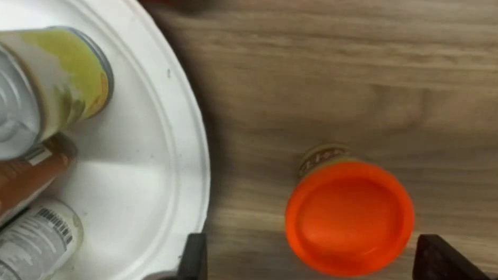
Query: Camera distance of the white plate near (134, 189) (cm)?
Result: 21.9 centimetres
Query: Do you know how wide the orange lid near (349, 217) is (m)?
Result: 0.052 metres
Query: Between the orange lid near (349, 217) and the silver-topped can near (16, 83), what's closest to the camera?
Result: the silver-topped can
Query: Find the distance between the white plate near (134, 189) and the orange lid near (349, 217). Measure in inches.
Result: 4.8 inches
